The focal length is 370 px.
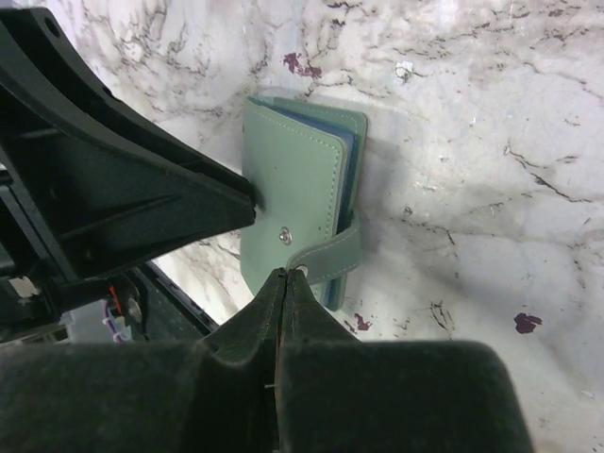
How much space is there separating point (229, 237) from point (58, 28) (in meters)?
0.148

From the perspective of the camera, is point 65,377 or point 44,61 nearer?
point 65,377

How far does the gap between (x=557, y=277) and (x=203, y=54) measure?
8.60 inches

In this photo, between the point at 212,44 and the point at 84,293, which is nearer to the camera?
the point at 212,44

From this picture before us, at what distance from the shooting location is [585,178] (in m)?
0.112

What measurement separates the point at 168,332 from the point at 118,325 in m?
0.156

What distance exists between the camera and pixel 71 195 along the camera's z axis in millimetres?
148

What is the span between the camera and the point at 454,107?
0.438ft

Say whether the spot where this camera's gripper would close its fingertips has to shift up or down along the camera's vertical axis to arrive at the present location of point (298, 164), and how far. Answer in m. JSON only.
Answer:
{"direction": "up", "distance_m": 0.047}

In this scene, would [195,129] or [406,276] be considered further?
[195,129]

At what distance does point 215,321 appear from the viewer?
1.029 feet

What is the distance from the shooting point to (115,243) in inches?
6.41

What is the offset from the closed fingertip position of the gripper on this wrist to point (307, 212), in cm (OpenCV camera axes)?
(0.7, -2.7, 1.1)

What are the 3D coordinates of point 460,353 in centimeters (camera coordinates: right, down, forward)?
(1.4, 1.1, 3.3)

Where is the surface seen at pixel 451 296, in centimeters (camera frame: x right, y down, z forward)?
(6.1, 2.8, 15.4)

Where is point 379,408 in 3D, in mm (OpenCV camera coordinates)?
(6, 15, 30)

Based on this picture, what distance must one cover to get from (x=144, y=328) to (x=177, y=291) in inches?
4.41

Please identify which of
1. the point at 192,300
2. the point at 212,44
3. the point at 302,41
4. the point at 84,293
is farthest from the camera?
the point at 84,293

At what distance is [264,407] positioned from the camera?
0.061 meters

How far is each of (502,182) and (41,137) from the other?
16.6cm

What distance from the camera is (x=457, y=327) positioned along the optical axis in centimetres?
15.6

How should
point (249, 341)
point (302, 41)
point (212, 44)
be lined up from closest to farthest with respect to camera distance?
point (249, 341) → point (302, 41) → point (212, 44)

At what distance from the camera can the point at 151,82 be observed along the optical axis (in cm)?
27.9

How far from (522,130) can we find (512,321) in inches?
2.77

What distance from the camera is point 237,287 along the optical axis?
0.889 ft

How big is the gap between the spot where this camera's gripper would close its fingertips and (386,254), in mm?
50

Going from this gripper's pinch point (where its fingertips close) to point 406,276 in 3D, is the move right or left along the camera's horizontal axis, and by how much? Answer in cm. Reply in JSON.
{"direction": "right", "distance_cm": 5.2}
